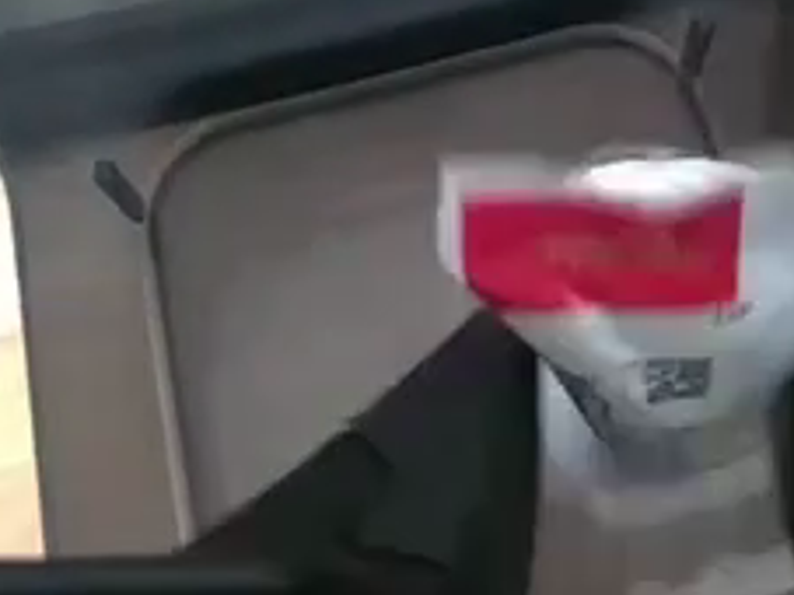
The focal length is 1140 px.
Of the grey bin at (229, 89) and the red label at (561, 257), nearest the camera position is the red label.
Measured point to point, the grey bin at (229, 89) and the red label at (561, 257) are 183 millimetres apart.
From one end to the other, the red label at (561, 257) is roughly 18 millimetres.
